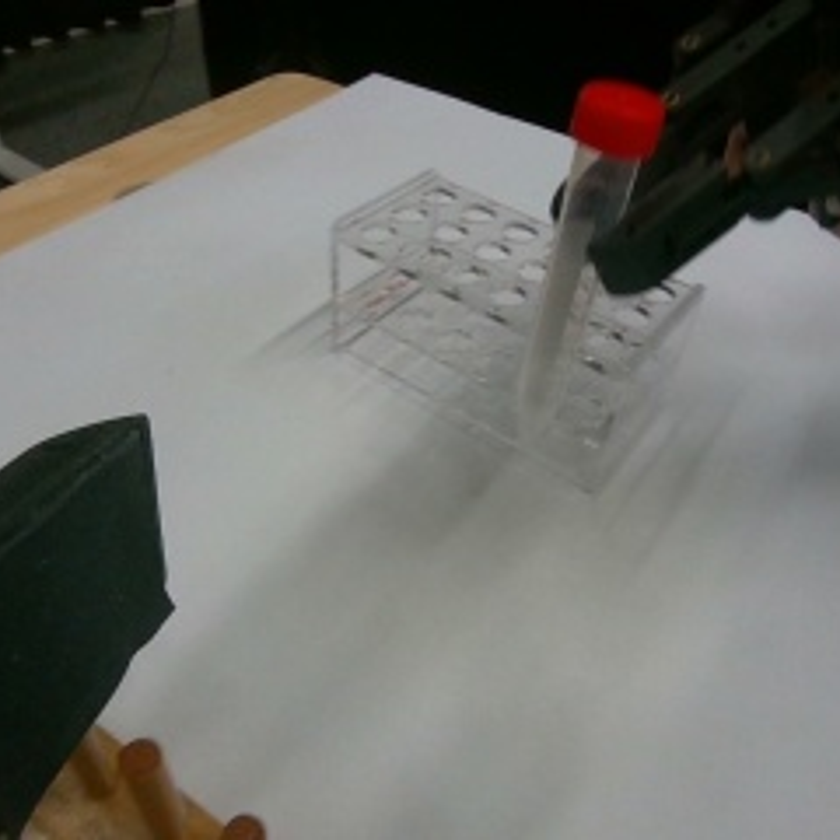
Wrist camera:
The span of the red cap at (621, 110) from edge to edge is 0.021 m.
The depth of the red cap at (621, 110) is 0.176 m.
